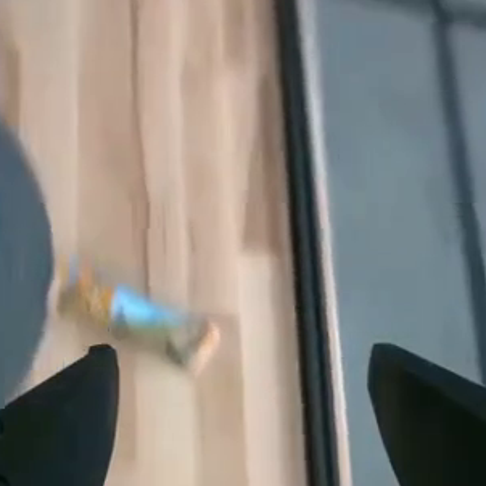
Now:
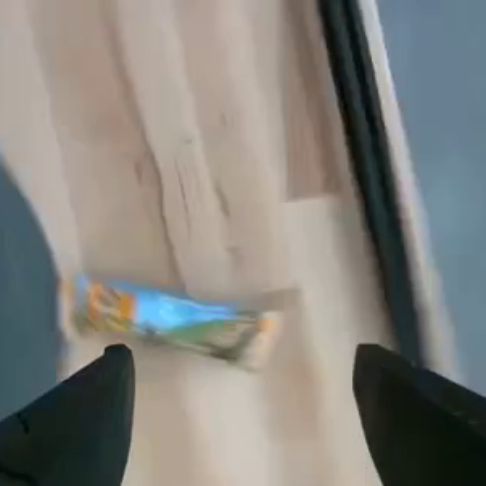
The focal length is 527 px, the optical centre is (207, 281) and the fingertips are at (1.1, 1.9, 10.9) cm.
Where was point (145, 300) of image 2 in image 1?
[121, 294]
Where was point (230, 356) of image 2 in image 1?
[179, 358]
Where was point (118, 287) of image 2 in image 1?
[101, 277]
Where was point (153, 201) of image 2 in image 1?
[139, 223]
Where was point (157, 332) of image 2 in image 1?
[127, 325]
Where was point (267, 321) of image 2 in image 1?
[211, 336]
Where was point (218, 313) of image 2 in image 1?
[174, 320]
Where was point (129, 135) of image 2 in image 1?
[131, 170]
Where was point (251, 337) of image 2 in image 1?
[197, 347]
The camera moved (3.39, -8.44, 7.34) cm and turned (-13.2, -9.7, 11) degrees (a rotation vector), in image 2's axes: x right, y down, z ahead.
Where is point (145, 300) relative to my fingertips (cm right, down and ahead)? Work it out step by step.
Same point in image 1: (121, 294)
Lens distortion: small
With the camera's turn undone = (121, 294) rotated by (13.2, 9.7, -11) degrees = (202, 180)
Disparity in y = 180 - 300 = -120 px
Pixels from centre = 180 - 281 = -101 px
Depth = (focal length * move down - pixels from centre * move ahead) / disparity = (527 * (-8.44) - (-101) * 7.34) / (-120) = (-4447.88 - (-741.34)) / (-120) = -3706.54 / (-120) = 30.9 cm
Right of the camera = (x - centre x) * depth / focal length = (145 - 207) * 30.9 / 527 = -3.6 cm
Down from the camera = (y - centre y) * depth / focal length = (300 - 281) * 30.9 / 527 = 1.1 cm
Offset = (right, down, depth) - fingertips = (-3.6, 1.1, 30.9) - (1.1, 1.9, 10.9) = (-4.7, -0.8, 20.0) cm
If I closed now, would that point be between the fingertips? no
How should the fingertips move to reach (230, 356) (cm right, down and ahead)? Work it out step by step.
Same point in image 1: (179, 358)
Lens distortion: small
With the camera's turn undone = (179, 358) rotated by (13.2, 9.7, -11) degrees = (272, 232)
Disparity in y = 232 - 356 = -124 px
Pixels from centre = 232 - 281 = -49 px
Depth = (focal length * move down - pixels from centre * move ahead) / disparity = (527 * (-8.44) - (-49) * 7.34) / (-124) = (-4447.88 - (-359.66)) / (-124) = -4088.22 / (-124) = 33.0 cm
Right of the camera = (x - centre x) * depth / focal length = (230 - 207) * 33.0 / 527 = 1.4 cm
Down from the camera = (y - centre y) * depth / focal length = (356 - 281) * 33.0 / 527 = 4.7 cm
Offset = (right, down, depth) - fingertips = (1.4, 4.7, 33.0) - (1.1, 1.9, 10.9) = (0.3, 2.8, 22.1) cm
If I closed now, would that point be between the fingertips? no
